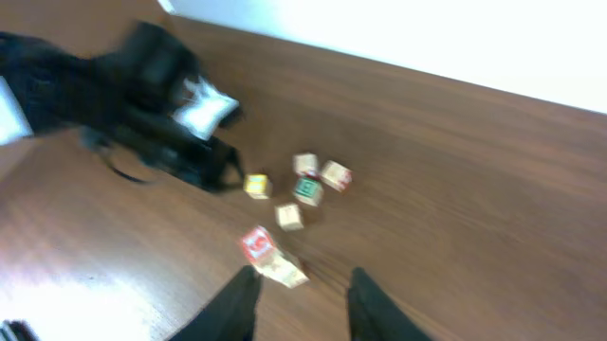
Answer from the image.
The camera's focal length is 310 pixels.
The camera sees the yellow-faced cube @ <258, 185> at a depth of 500 mm.
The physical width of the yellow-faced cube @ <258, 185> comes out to 44 mm.
